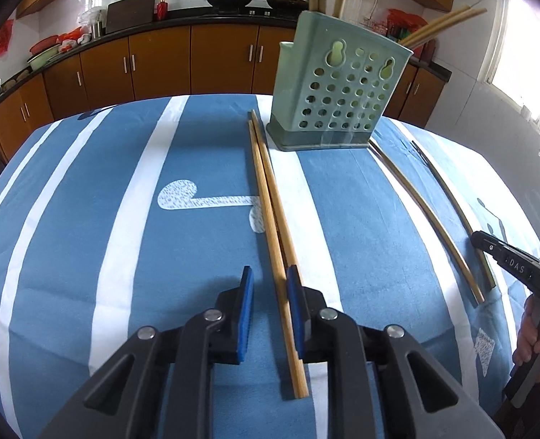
the surface at (135, 239) depth (from camera) (cm): 13.6
z offset the surface at (368, 297) from the surface at (345, 320) (cm): 6.2
relative depth the surface at (452, 142) wrt the surface at (148, 148) (cm): 20.7
est. distance the surface at (135, 239) to the surface at (452, 142) (cm): 67.3
the surface at (246, 155) depth from viewpoint (cm): 20.8
camera depth of the surface at (344, 172) (cm): 21.5
direct distance the surface at (148, 148)–the surface at (344, 172) (cm): 20.8
